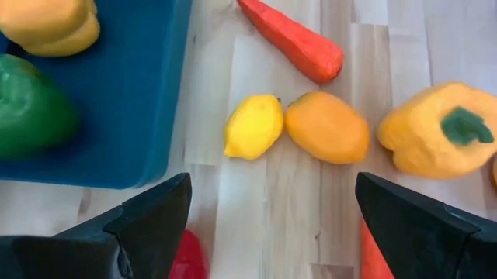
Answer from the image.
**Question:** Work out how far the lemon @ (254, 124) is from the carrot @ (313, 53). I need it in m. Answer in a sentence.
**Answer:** The distance is about 0.099 m.

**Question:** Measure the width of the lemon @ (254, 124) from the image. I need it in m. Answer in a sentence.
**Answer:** That'd be about 0.050 m.

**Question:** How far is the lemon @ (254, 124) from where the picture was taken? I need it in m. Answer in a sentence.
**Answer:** It's roughly 0.214 m from the lens.

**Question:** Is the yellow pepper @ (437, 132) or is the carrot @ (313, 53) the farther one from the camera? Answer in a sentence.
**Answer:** The carrot is more distant.

